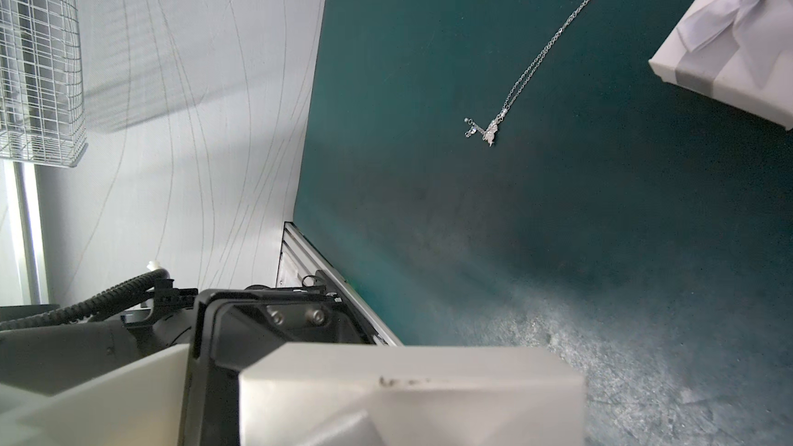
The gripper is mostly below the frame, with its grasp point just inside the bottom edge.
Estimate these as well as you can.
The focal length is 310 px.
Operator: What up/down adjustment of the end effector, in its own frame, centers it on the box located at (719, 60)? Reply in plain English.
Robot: The up/down move of the end effector in its own frame that lines it up with the box located at (719, 60) is 10.6 cm up.
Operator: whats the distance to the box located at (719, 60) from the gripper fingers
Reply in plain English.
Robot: The Euclidean distance from the gripper fingertips to the box located at (719, 60) is 23.3 cm.
